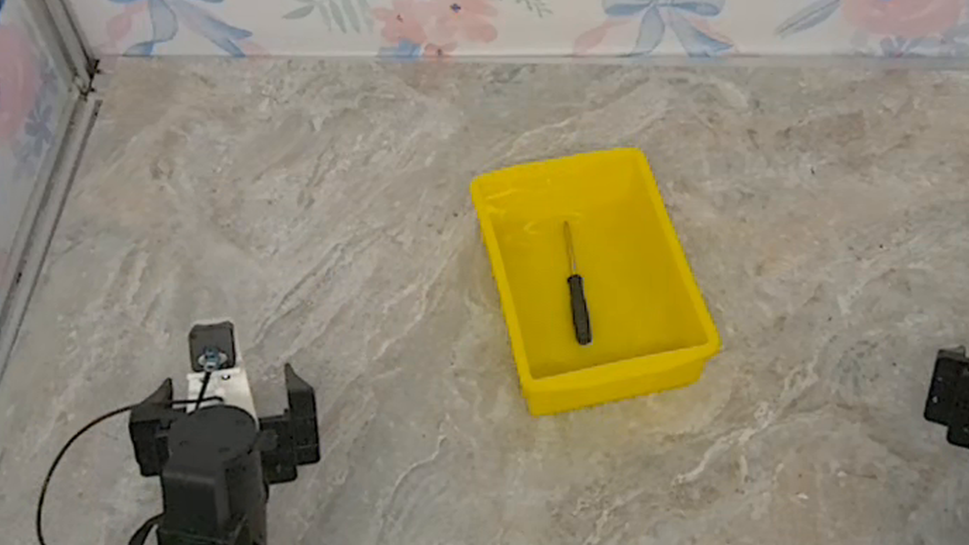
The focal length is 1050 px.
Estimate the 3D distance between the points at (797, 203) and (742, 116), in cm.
13.0
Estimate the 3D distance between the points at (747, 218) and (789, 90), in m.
0.194
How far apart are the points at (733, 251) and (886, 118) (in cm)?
26.6
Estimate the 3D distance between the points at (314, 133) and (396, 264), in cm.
20.5
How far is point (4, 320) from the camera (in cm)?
107.2
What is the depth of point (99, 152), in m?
1.153
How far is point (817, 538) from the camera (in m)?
0.884
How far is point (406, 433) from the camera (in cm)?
94.4
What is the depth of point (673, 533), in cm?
88.6
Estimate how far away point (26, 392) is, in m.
0.972
